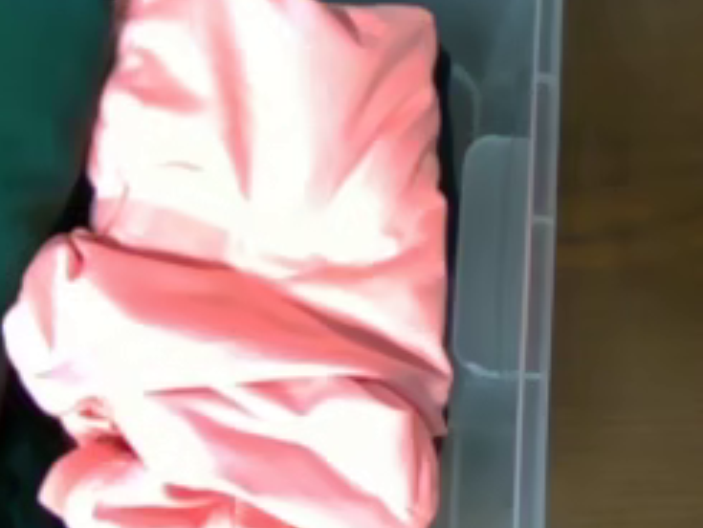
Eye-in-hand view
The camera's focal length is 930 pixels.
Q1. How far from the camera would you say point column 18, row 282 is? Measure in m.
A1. 0.29 m.

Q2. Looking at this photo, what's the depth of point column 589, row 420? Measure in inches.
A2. 16 in.

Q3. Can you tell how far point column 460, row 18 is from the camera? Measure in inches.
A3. 15 in.

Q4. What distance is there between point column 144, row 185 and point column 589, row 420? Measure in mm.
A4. 222 mm.

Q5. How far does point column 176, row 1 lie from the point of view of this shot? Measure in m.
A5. 0.30 m.

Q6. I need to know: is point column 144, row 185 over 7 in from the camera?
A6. Yes.

